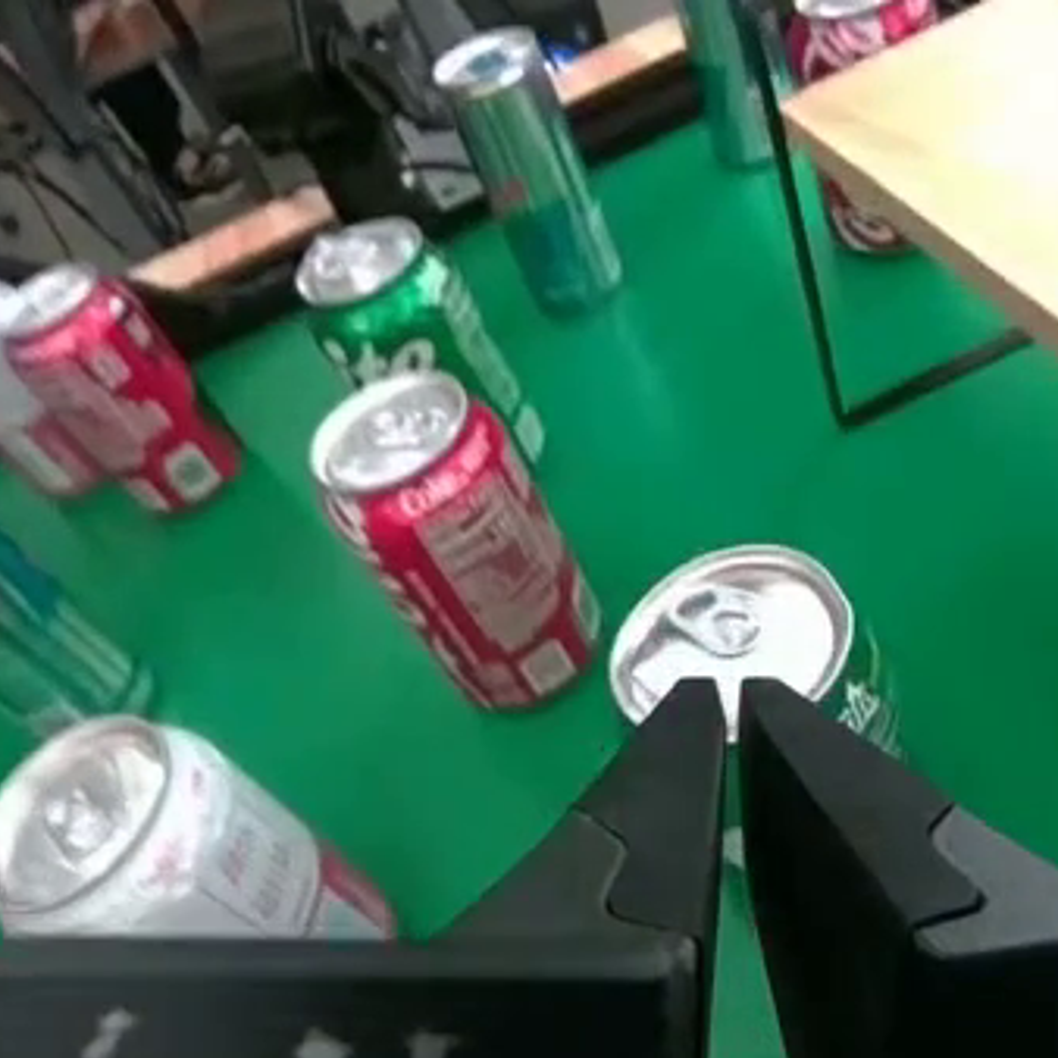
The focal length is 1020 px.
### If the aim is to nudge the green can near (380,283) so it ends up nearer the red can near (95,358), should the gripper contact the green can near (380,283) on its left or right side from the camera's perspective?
right

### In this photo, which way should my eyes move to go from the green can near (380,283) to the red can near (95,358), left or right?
left

